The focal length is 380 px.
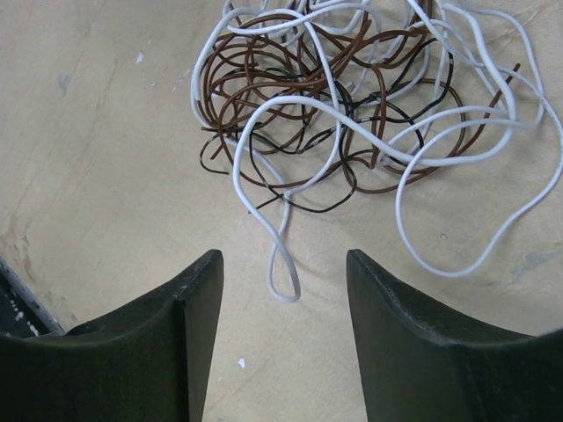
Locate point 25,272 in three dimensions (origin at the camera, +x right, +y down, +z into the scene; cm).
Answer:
(-22.6, 5.4, 33.8)

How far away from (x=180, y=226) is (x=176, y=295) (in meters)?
0.159

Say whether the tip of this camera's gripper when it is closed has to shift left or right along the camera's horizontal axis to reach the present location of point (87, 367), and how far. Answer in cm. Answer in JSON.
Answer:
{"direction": "left", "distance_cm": 2.6}

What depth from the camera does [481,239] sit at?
0.545 feet

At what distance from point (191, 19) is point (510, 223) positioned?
21.3 centimetres

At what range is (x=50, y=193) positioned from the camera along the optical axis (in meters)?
0.316

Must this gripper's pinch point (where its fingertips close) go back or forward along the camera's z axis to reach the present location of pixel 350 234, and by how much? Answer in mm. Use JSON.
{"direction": "forward", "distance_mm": 45}

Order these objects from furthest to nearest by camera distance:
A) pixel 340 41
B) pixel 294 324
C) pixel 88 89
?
pixel 88 89 → pixel 294 324 → pixel 340 41

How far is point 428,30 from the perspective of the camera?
16.8 cm

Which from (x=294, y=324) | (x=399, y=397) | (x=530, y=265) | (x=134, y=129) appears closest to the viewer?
(x=399, y=397)

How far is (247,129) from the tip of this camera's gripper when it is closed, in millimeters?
53

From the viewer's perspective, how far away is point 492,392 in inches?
1.91

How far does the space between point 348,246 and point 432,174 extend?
5.4 cm

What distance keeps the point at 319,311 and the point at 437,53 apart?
0.139 meters

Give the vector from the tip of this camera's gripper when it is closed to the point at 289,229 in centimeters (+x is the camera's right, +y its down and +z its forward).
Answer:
(0.4, -0.8, 6.2)

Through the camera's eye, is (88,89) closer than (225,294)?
No

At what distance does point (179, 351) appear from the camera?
0.289 ft

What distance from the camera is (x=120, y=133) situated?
0.273m

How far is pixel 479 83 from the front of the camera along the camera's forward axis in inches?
6.48

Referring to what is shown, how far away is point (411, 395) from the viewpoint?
0.230ft

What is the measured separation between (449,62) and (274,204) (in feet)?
0.362

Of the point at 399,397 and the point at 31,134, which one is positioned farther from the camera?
the point at 31,134

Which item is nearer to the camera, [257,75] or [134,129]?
[257,75]

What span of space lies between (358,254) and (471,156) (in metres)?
0.065

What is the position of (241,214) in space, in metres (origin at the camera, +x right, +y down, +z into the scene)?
(-0.024, 0.002, 0.226)

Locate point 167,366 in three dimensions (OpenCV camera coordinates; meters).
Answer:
(-0.024, 0.032, 0.079)

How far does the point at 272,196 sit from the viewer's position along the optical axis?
216mm
